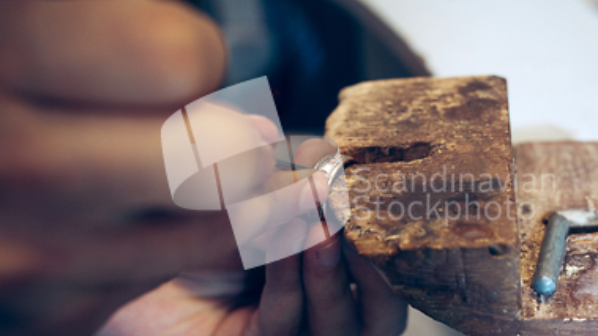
1. need width of the metal pin at pixel (x=551, y=256)
Answer in a sentence.
A gripper closing on the metal pin at pixel (x=551, y=256) needs an opening of about 0.7 cm.
